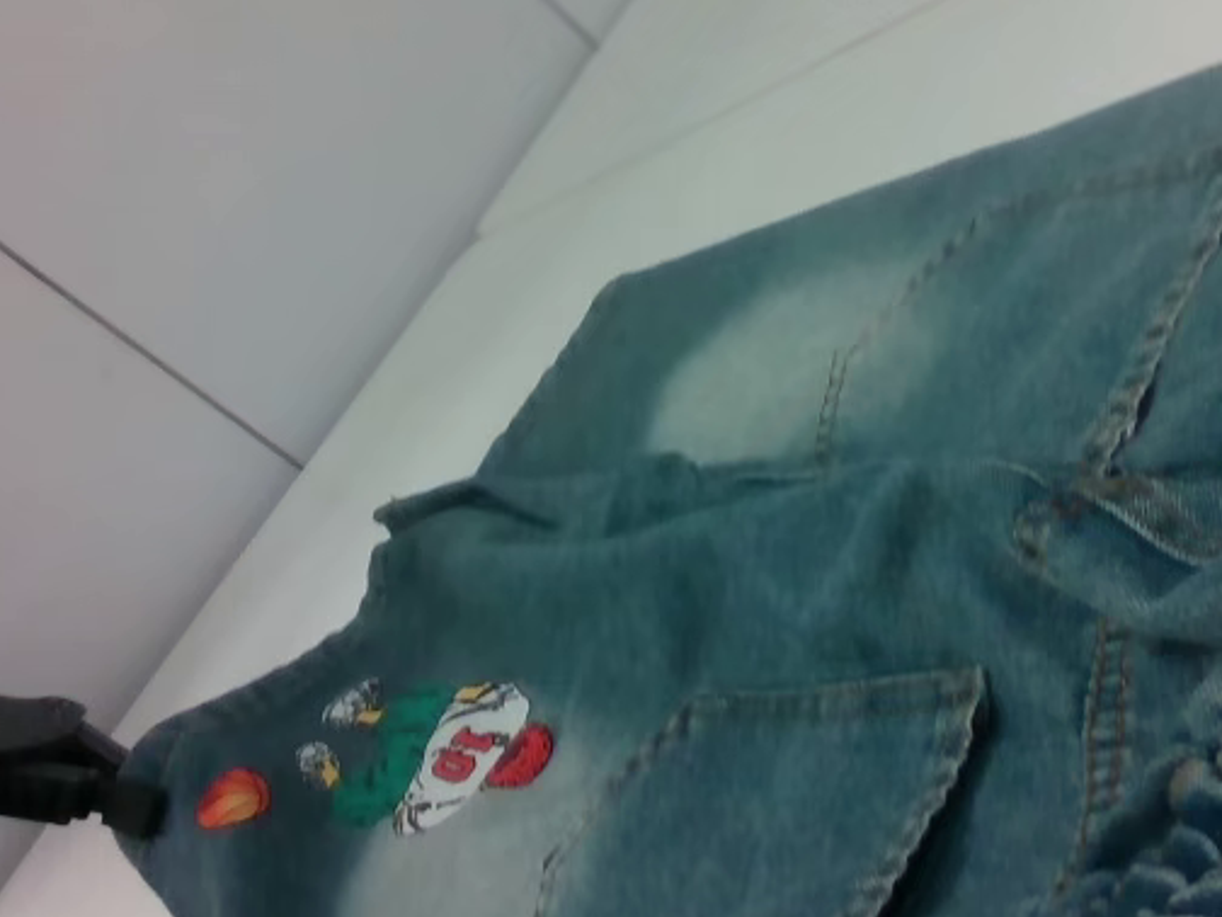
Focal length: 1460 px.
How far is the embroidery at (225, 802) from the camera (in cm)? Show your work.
Actual size ≈ 2.5 cm
Edges: (198, 816), (265, 783)
Apparent size = √((265 − 198)² + (816 − 783)²) = 75 px
Depth = focal length × actual size / apparent size = 1460 × 2.5 / 75 = 48.7 cm
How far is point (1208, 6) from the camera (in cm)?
45.0
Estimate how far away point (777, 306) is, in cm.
53.4
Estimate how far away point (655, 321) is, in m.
0.625
